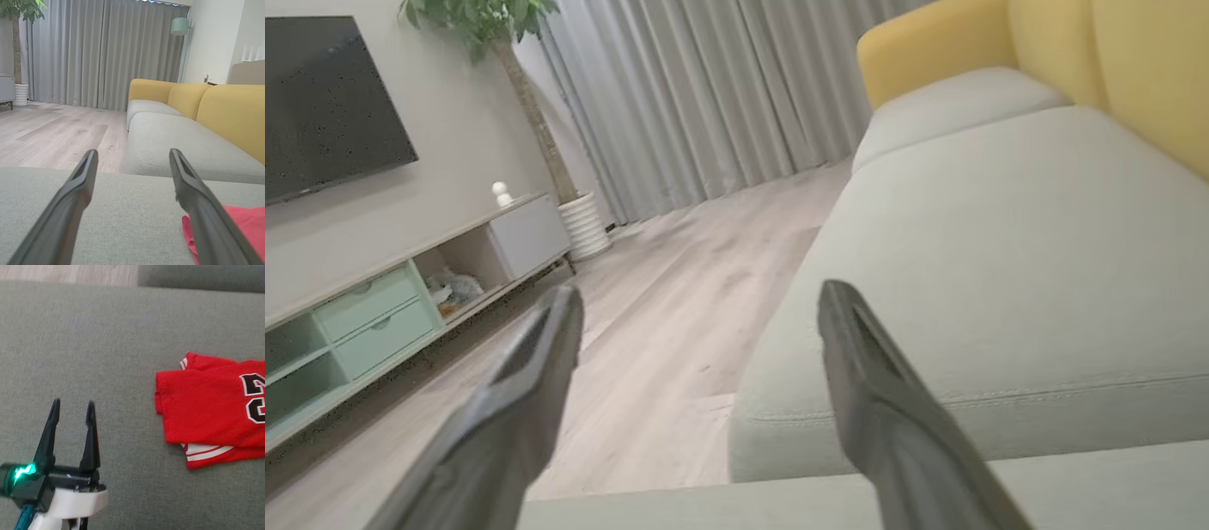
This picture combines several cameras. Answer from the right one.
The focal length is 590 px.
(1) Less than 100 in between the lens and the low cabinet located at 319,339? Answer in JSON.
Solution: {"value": true}
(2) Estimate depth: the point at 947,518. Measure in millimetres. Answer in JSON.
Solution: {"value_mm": 66}
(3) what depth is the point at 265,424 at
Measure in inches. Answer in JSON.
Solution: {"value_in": 70.5}
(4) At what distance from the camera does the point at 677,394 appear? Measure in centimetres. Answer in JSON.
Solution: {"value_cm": 144.2}
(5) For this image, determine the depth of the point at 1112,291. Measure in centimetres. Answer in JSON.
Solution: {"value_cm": 53.6}
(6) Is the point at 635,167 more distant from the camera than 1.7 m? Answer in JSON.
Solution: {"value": true}
